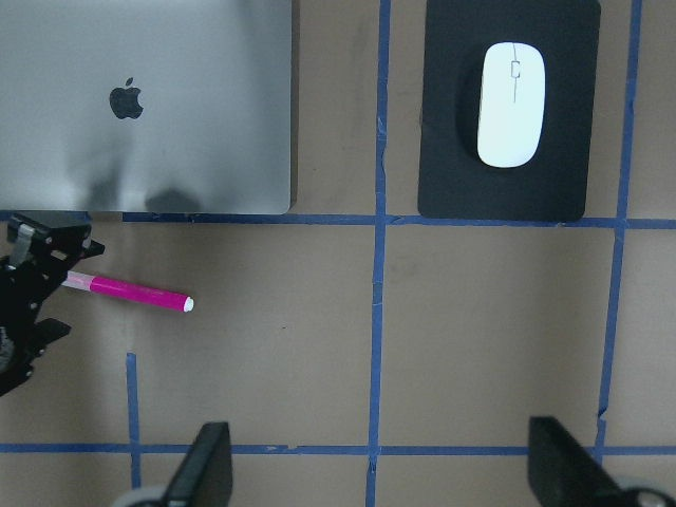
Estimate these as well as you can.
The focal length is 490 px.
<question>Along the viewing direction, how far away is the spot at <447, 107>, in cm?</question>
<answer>roughly 47.0 cm</answer>
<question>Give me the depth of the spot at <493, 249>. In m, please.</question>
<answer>roughly 0.489 m</answer>
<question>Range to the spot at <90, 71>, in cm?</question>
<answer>roughly 45.5 cm</answer>
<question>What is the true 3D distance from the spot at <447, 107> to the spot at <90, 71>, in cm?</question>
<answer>roughly 33.6 cm</answer>
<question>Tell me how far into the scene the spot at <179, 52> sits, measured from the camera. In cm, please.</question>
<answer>roughly 45.4 cm</answer>
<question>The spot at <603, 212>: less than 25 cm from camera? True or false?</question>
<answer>false</answer>
